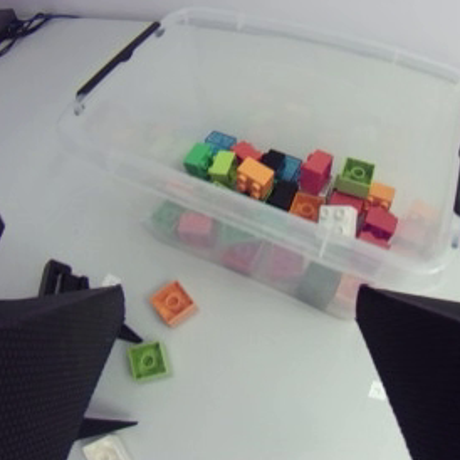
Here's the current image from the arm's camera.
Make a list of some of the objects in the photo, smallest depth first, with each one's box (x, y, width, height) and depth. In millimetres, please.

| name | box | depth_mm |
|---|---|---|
| red toy block | [176, 212, 41, 36] | 305 |
| green toy block | [128, 342, 43, 39] | 313 |
| green toy block | [151, 200, 34, 37] | 326 |
| orange toy block | [149, 280, 47, 47] | 343 |
| red toy block | [361, 206, 37, 34] | 349 |
| green toy block | [334, 158, 40, 40] | 357 |
| red toy block | [299, 149, 33, 46] | 362 |
| orange toy block | [235, 158, 40, 42] | 364 |
| orange toy block | [368, 181, 28, 29] | 364 |
| orange toy block | [289, 191, 35, 31] | 380 |
| blue toy block | [277, 154, 25, 29] | 398 |
| green toy block | [208, 149, 29, 37] | 399 |
| green toy block | [183, 143, 30, 37] | 408 |

